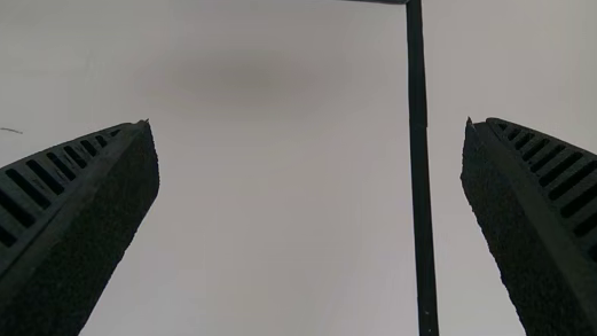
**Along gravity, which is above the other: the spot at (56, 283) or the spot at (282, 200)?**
The spot at (56, 283).

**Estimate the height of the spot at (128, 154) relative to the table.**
0.334 m.

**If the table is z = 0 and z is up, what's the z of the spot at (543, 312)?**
0.353 m.

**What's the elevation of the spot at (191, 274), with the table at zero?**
0.000 m.

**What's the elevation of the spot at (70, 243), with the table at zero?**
0.350 m.

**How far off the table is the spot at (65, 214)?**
0.350 m.

